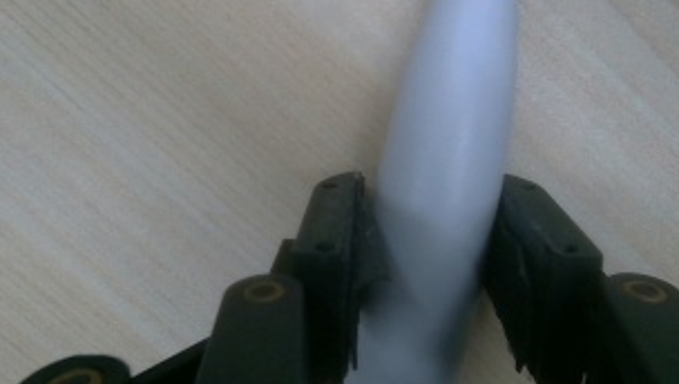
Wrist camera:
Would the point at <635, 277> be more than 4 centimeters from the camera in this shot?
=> yes
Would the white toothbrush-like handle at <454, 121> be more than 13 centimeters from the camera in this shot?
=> no
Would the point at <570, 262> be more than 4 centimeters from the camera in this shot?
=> yes
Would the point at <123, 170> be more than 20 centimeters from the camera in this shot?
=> no
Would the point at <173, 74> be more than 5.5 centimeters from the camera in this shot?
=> yes
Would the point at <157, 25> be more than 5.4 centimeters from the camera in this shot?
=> yes
